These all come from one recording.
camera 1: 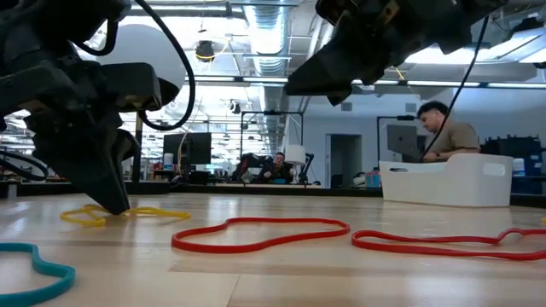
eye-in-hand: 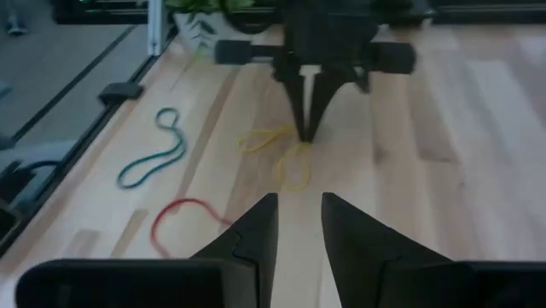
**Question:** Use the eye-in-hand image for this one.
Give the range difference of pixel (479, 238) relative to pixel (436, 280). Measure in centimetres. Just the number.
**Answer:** 17.7

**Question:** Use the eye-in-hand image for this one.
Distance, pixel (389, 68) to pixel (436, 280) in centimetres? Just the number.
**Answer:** 25.4

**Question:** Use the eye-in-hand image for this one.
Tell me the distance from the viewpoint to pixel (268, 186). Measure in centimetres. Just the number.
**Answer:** 26.8

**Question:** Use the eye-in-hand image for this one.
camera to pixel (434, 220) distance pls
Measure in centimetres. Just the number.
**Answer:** 23.3

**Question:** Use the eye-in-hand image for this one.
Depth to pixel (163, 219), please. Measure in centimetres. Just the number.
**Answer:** 25.4

